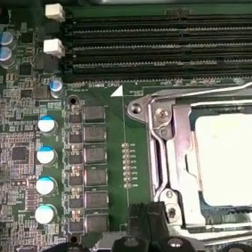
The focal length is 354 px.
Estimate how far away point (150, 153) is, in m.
0.17
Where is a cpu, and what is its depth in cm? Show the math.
Location: (239, 156)
Endpoints: (238, 113), (245, 205)
Size in pixels = √((245 - 238)² + (205 - 113)²) = 92 px
Physical size ≈ 4.4 cm
Distance from the camera = focal length · physical size / size in pixels = 354 · 4.4 / 92 = 16.9 cm
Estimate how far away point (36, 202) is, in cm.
16.6
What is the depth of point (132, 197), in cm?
16.9
